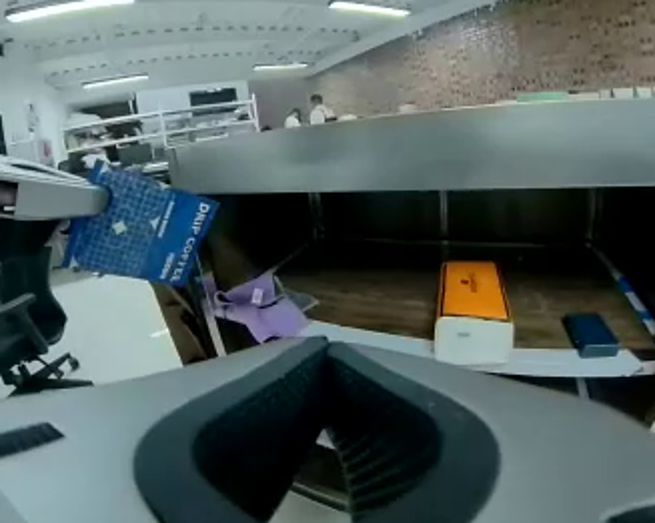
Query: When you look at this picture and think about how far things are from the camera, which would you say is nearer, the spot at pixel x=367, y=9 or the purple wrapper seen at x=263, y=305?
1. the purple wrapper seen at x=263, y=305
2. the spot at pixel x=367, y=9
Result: 1
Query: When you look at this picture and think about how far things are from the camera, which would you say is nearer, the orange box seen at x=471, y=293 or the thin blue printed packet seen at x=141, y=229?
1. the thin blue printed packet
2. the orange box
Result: 1
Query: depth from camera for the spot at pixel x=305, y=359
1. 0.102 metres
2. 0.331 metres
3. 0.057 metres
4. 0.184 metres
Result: 1
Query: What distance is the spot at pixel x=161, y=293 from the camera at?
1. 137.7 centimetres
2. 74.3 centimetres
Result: 2
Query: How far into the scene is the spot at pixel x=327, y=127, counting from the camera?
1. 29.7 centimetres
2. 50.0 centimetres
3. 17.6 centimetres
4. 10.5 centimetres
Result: 1
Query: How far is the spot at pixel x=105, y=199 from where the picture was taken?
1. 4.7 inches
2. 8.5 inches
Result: 2
